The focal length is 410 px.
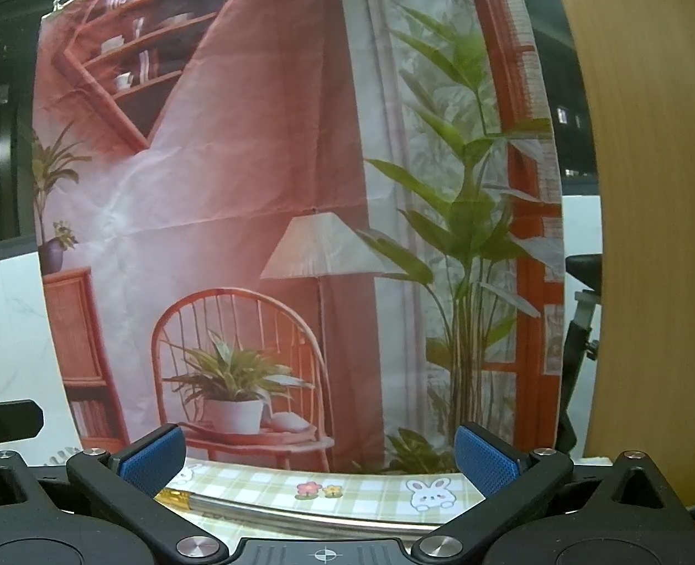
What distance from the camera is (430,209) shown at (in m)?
0.772

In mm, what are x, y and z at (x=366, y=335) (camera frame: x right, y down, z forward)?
(39, 104, 819)

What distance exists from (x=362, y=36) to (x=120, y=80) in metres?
0.571

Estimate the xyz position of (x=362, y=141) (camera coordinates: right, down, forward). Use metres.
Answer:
(0.032, -0.273, 0.767)

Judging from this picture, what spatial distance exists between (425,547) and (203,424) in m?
0.952

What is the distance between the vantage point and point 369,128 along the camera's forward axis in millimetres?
762

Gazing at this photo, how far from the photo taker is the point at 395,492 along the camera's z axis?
1.959ft

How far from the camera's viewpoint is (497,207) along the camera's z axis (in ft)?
2.483

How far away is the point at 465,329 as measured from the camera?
79.4 cm

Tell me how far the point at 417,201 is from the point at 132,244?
625 millimetres

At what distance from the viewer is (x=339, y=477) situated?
657 mm

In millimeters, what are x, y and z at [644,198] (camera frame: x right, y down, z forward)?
(452, -142, 502)

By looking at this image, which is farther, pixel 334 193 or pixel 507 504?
pixel 334 193

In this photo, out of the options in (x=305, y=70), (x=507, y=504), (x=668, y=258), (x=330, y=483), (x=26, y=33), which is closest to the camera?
(x=507, y=504)

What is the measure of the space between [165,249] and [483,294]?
671 mm

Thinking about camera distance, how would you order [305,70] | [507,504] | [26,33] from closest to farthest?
[507,504], [305,70], [26,33]

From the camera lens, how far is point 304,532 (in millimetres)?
506

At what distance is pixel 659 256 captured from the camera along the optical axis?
0.490 metres

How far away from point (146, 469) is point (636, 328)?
2.227ft

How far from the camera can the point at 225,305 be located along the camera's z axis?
0.842m

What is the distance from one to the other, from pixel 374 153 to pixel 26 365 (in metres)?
1.392

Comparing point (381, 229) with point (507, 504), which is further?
point (381, 229)

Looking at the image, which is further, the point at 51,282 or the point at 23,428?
the point at 51,282
